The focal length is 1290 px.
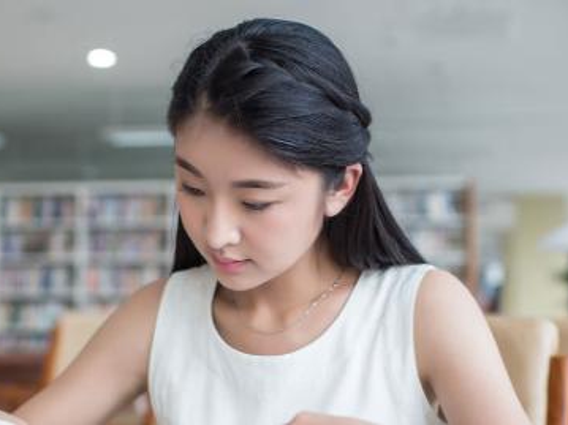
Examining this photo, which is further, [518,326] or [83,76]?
[83,76]

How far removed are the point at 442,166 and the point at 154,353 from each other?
34.2 ft

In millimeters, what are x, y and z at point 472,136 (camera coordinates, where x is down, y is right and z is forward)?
(-648, 1607, 11045)

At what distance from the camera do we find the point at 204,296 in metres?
1.20

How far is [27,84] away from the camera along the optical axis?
6429 millimetres

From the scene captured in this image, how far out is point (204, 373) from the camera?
1149 mm

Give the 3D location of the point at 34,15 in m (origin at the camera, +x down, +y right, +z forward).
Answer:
(-0.55, -0.70, 3.60)

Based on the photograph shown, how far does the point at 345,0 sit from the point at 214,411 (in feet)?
9.18

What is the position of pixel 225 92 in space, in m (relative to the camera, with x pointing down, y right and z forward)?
(-0.09, -0.05, 1.01)

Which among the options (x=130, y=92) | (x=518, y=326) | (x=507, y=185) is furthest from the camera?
(x=507, y=185)

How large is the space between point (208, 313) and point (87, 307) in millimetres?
8315

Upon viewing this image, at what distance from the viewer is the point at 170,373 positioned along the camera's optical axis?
46.0 inches

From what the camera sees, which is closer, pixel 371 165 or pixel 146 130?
pixel 371 165

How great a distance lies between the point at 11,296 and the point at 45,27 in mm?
5946

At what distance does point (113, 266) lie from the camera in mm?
9336

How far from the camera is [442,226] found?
9.31 metres

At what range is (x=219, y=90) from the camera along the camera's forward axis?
3.33 ft

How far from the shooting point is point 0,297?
31.4 ft

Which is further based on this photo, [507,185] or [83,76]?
[507,185]

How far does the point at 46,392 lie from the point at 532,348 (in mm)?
658

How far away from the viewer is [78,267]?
9.37 meters

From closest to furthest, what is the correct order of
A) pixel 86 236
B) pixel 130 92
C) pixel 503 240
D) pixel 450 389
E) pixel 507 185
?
pixel 450 389
pixel 130 92
pixel 86 236
pixel 507 185
pixel 503 240

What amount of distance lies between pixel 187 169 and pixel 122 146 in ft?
25.5
